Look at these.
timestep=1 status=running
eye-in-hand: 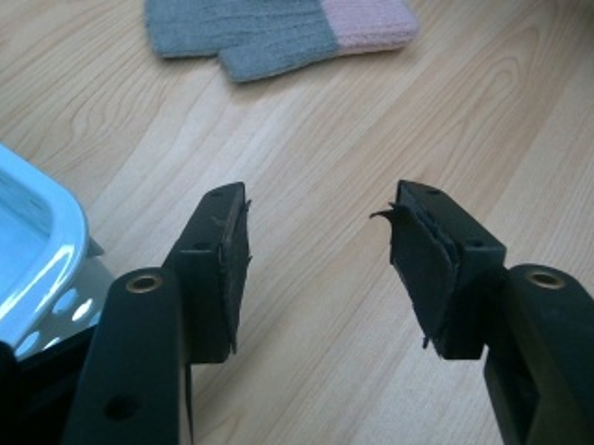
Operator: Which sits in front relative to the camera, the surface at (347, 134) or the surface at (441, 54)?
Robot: the surface at (347, 134)
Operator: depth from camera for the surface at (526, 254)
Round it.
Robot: about 20 centimeters
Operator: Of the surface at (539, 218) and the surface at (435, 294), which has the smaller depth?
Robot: the surface at (435, 294)
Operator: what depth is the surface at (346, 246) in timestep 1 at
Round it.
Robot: about 19 centimeters
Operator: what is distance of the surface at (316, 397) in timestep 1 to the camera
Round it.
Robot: about 16 centimeters
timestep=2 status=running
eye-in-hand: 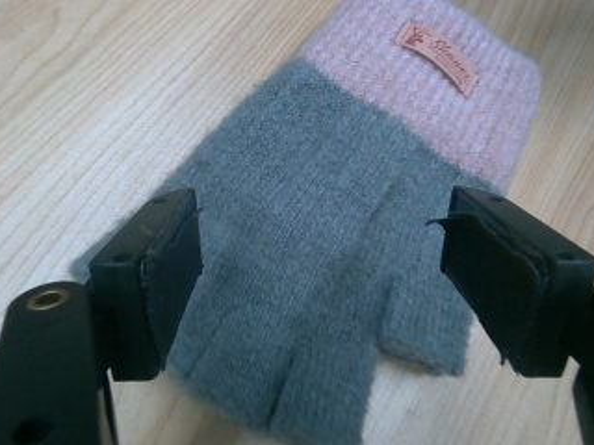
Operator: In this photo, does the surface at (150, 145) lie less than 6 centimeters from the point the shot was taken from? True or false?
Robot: false
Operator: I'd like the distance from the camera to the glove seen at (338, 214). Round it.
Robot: about 14 centimeters
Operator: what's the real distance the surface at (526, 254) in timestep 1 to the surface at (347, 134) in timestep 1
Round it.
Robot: about 11 centimeters
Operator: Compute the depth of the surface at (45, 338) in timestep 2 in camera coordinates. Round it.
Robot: about 6 centimeters
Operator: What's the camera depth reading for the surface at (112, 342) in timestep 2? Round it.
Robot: about 7 centimeters
